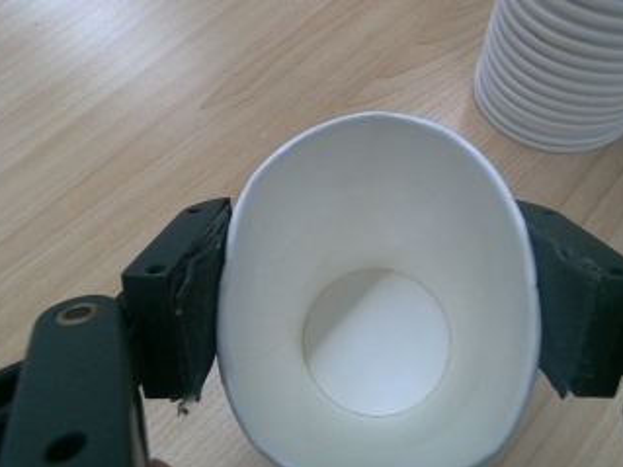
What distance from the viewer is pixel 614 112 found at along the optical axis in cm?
15.0

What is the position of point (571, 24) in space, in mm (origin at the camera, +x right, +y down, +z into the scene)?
(81, -65, 126)

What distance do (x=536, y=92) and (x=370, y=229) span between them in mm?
89

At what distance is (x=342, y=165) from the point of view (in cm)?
10.1

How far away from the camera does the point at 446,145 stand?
90 millimetres

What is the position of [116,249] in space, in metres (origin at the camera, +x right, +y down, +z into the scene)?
(-0.086, 0.007, 0.192)

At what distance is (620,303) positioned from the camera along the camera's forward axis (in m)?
0.065

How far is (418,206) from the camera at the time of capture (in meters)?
0.108

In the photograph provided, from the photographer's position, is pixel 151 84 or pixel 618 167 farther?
pixel 151 84

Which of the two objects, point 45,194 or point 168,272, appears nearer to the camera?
point 168,272

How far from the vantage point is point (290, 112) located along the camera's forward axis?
208 millimetres

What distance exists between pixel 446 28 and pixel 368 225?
14.7cm

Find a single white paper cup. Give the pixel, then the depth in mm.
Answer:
[375,323], 144 mm

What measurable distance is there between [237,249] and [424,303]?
0.077 m

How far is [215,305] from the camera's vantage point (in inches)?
3.36

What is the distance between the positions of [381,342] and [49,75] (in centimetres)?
23.5

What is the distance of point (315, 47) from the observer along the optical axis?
222mm

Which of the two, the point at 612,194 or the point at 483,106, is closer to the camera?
the point at 612,194
